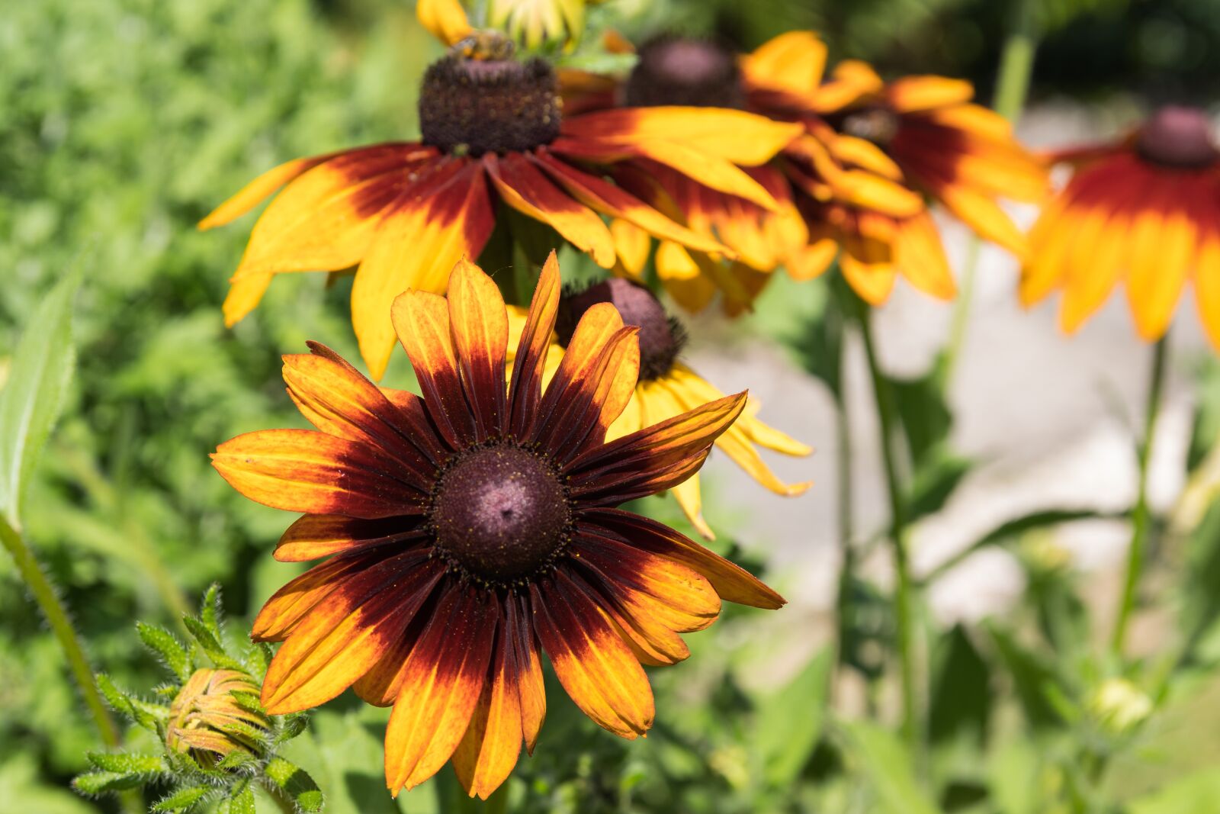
(1) Checking: how far is the flower disc florets seen at x=500, y=513 from my camera right now? Tell me briefly.
Solution: Depth: 22.4 centimeters.
(2) Which is the far one, the flower head seen at x=479, y=178 or the surface at x=351, y=622? Answer in a sentence.
Solution: The farther one is the flower head seen at x=479, y=178.
(3) How far back from the lens is the green leaf seen at x=1012, y=533? Tell me briefly.
Solution: Close to 37.3 centimeters.
